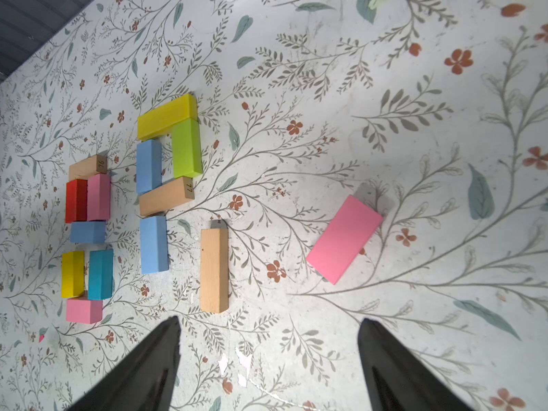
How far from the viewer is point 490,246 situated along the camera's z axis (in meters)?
0.151

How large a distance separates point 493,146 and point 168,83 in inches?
13.38

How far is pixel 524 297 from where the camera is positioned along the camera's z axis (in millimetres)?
142

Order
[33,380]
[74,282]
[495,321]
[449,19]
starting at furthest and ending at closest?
[33,380] → [74,282] → [449,19] → [495,321]

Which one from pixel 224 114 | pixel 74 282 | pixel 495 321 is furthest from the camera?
pixel 74 282

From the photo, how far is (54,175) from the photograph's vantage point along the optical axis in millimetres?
410

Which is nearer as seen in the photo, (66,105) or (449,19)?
(449,19)

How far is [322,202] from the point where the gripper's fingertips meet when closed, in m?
0.125

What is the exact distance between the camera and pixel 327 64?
8.22 inches

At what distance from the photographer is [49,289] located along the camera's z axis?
38.2 cm

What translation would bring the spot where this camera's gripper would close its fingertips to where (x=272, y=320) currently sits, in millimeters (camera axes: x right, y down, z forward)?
(-2, 49, 116)

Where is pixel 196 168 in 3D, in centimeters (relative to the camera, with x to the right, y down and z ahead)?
(-8.6, -3.8, 25.3)

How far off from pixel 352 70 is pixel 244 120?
0.112m

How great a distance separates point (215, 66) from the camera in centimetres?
26.8

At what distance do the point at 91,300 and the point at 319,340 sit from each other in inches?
12.01

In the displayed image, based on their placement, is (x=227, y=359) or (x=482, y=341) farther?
(x=227, y=359)

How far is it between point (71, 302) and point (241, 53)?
1.265 feet

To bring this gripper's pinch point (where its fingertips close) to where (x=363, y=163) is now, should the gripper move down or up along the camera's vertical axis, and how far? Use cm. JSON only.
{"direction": "up", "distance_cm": 8.1}

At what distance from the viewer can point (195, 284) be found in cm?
25.4

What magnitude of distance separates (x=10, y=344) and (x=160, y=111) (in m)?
0.509

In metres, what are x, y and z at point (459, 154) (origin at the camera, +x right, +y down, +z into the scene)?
(0.130, -0.033, 0.162)

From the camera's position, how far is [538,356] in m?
0.138

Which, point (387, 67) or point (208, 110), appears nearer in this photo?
point (387, 67)

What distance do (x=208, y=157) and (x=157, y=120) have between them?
0.281ft

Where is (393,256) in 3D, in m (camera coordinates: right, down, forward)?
(0.090, 0.036, 0.175)

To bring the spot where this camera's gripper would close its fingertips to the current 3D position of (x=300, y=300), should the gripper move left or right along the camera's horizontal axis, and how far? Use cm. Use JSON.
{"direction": "right", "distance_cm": 2.3}

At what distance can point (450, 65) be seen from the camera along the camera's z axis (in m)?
0.168
